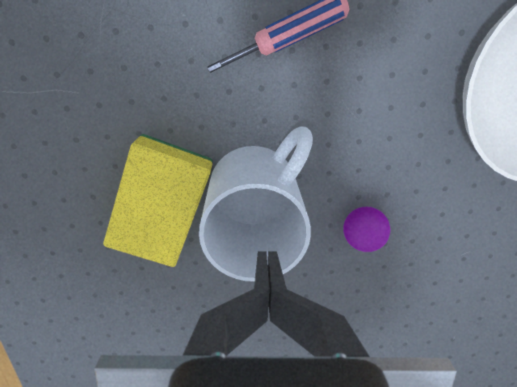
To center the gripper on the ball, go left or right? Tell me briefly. Should be right.
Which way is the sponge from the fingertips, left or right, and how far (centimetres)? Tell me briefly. 8.2 cm left, roughly.
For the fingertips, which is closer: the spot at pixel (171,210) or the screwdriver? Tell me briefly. closer: the spot at pixel (171,210)
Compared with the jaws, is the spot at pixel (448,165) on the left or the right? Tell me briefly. Going by the photo, right.
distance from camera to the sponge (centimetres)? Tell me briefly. Roughly 30.9 cm.
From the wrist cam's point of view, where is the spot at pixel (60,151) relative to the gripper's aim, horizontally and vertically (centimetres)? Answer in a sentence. Shift 16.6 cm left and 1.1 cm up.
